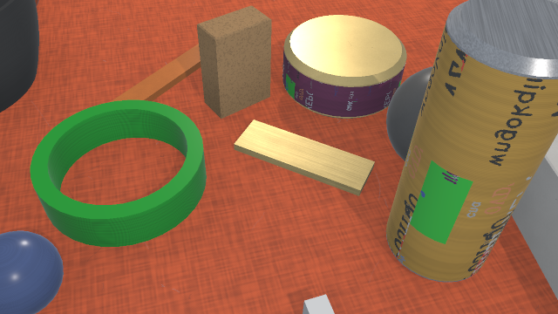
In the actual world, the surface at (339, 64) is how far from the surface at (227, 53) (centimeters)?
7.4
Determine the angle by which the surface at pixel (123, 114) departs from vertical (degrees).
0
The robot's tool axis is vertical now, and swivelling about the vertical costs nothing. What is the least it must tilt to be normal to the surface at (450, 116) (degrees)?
90
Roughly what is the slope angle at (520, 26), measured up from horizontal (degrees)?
0
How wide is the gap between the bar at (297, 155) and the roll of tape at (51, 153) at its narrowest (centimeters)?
2.1
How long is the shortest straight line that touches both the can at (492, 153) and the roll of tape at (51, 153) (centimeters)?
10.6
